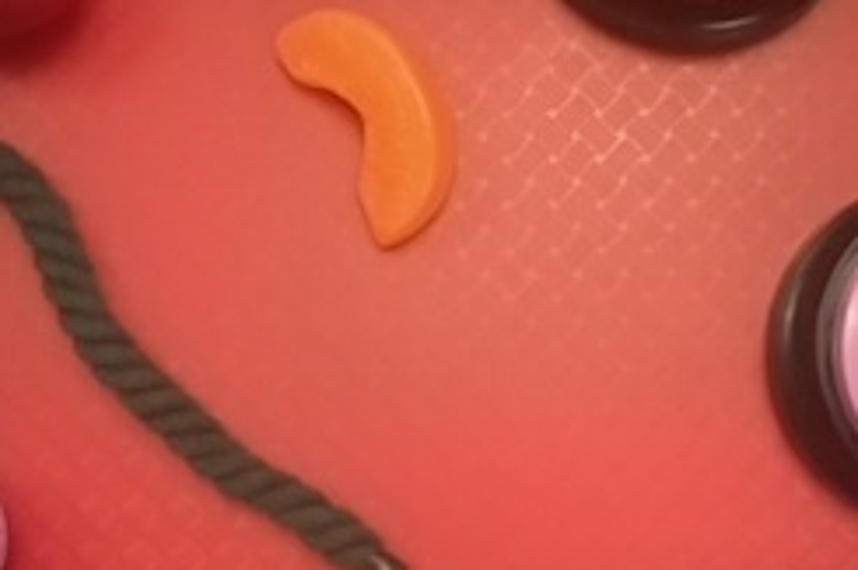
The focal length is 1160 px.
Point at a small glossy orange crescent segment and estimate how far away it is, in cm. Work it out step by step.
Location: (334, 54)
Edge pixels: (325, 11), (433, 215)
Span in pixels = √((433 − 325)² + (215 − 11)²) = 231 px
Actual span ≈ 5.6 cm
Distance = focal length × actual span ÷ span in pixels = 1160 × 5.6 ÷ 231 = 28.1 cm
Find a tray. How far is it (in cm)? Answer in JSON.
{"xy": [527, 389], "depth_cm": 28.8}
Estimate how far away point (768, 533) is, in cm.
28.7
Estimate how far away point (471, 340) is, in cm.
28.8
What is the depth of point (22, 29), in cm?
27.8
